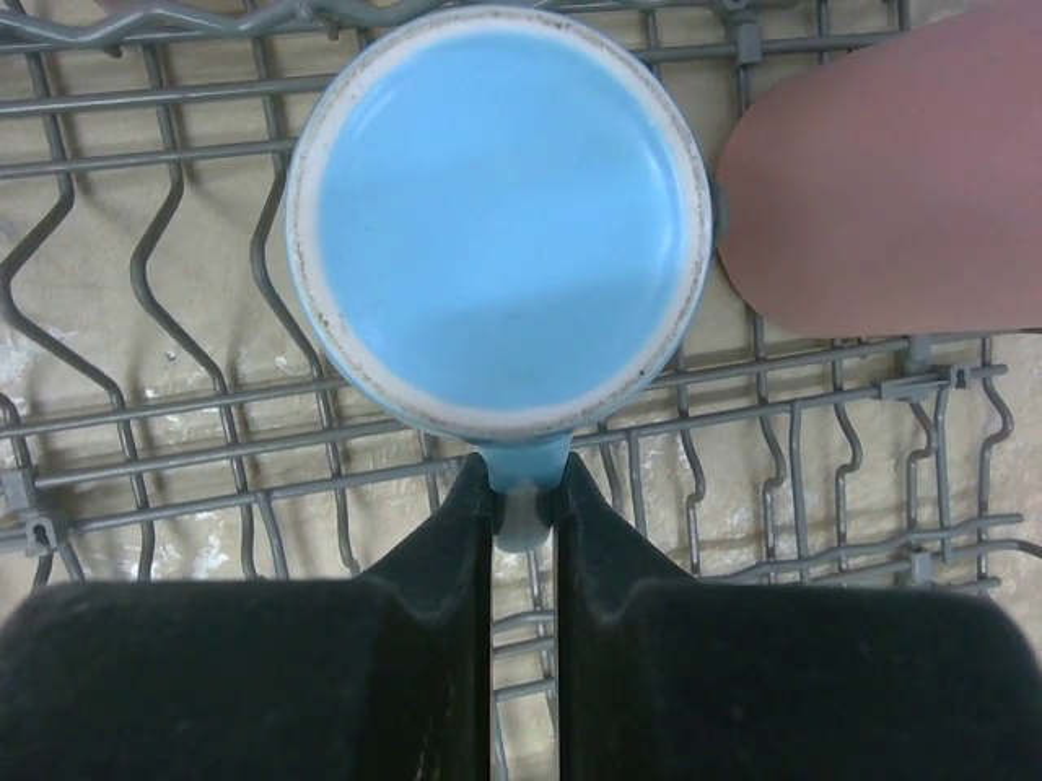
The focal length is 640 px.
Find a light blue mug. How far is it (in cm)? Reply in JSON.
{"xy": [500, 196], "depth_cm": 9.3}
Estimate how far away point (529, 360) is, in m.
0.10
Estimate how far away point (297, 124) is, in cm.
18.6
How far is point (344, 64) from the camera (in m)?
0.18
